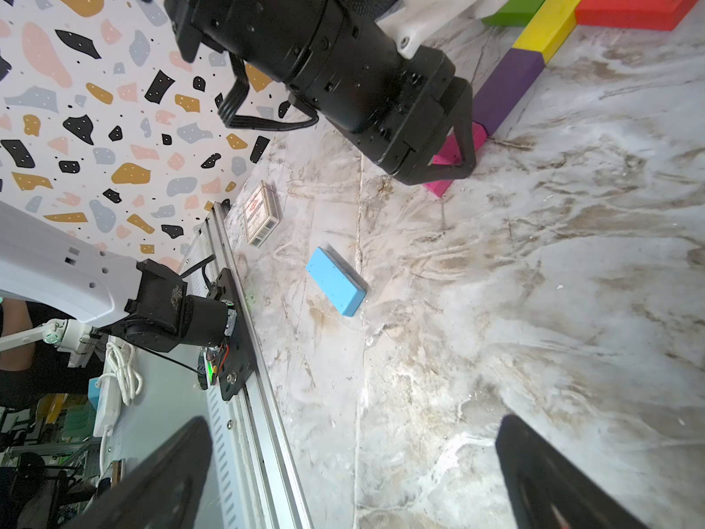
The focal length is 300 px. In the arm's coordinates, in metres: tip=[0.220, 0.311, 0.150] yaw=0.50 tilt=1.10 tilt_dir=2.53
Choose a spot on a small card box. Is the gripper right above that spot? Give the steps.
Small card box: pixel (261, 219)
Spot straight below the gripper: (497, 427)
Gap right in the image: about -0.277 m
Gap up in the image: about 0.250 m
Image right, in the arm's axes = (cos(yaw), sin(yaw)) = (cos(0.50), sin(0.50)) = (0.878, 0.479)
Image up, in the arm's axes = (-sin(yaw), cos(yaw)) = (-0.479, 0.878)
Move = gap right * image right + gap up * image up = -0.277 * (0.878, 0.479) + 0.250 * (-0.479, 0.878) = (-0.363, 0.087) m
New position = tip + move = (0.220, 0.311) + (-0.363, 0.087) = (-0.143, 0.398) m
Length of the move = sqrt((-0.363)^2 + 0.087^2) = 0.373 m
Lined up (within 0.02 m)? 0.373 >= 0.02, so no
